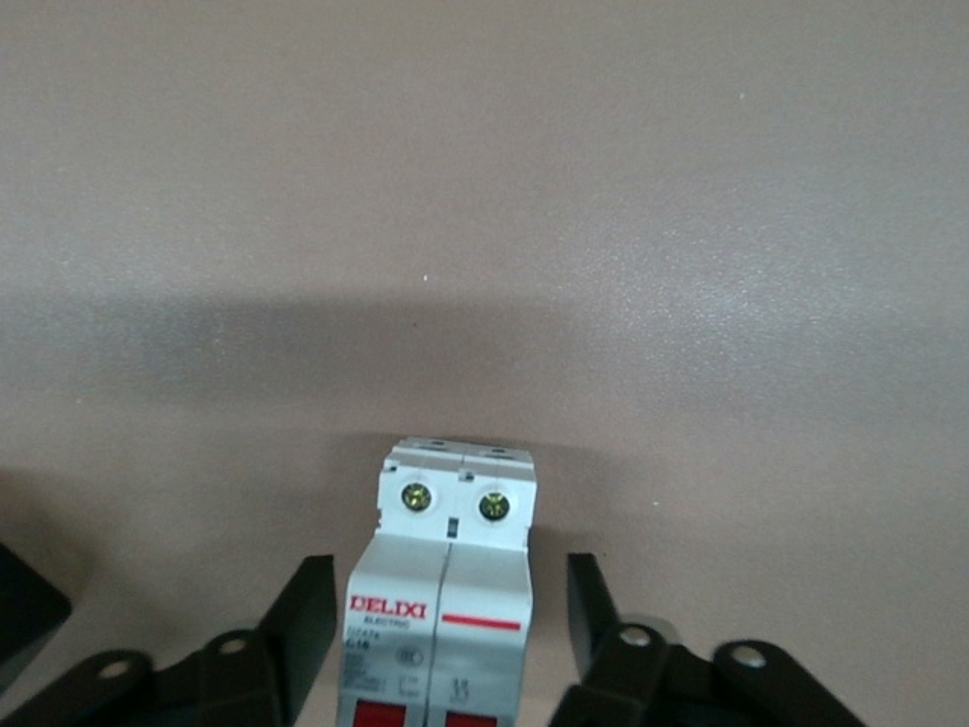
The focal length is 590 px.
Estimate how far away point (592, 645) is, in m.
0.12
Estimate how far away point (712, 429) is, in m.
0.17
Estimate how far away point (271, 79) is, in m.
0.17
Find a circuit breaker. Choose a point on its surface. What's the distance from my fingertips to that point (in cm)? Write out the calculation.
Where the fingertips would meet: pixel (449, 579), depth ≈ 16.4 cm
Circuit breaker: pixel (445, 585), depth ≈ 11.5 cm
Ahead = object depth − fingertip depth = 11.5 − 16.4 = -4.9 cm
Right of the fingertips ≈ 0.2 cm
Down from the fingertips ≈ -1.6 cm
Total distance = √(ahead² + right² + down²) = √((-4.9)² + 0.2² + (-1.6)²) = 5.2 cm
